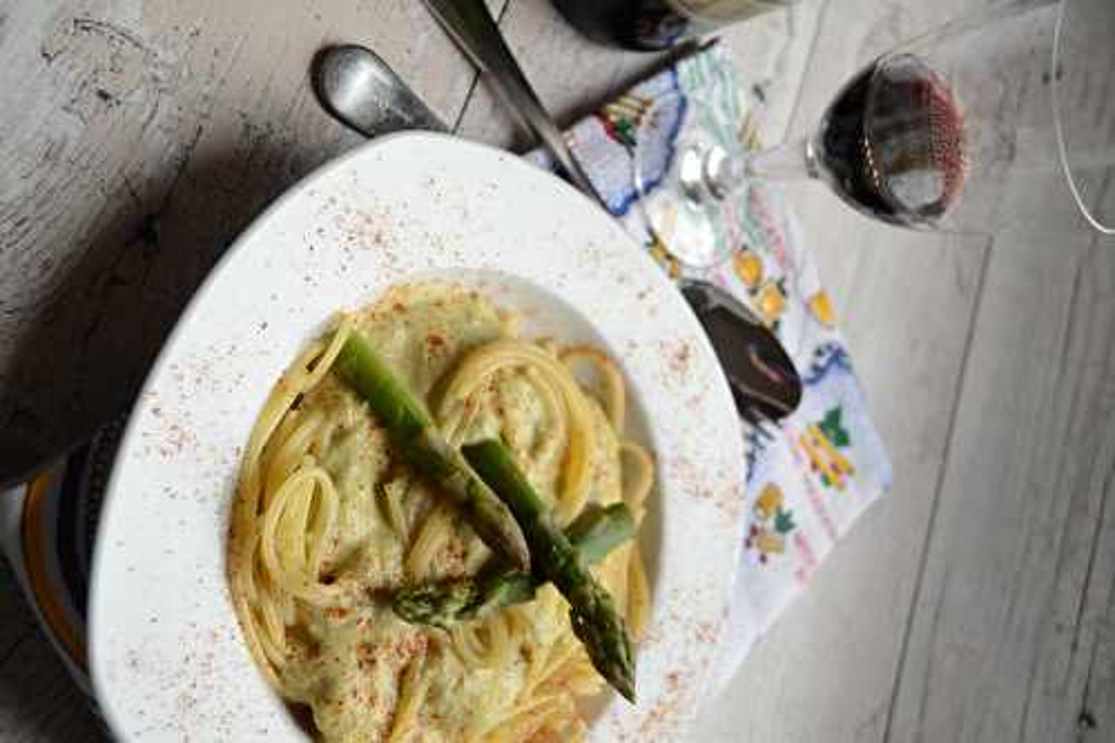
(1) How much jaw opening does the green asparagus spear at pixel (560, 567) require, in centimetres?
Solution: The green asparagus spear at pixel (560, 567): about 1.6 cm.
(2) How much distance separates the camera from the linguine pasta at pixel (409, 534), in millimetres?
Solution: It's about 716 mm away.
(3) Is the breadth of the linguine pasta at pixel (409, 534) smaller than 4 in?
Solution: no
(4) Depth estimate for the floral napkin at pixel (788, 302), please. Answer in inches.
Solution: 36.1 in.
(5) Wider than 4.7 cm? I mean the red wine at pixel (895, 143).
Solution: yes
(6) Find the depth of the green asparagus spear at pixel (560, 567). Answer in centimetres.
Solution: It's roughly 71.9 cm from the lens.
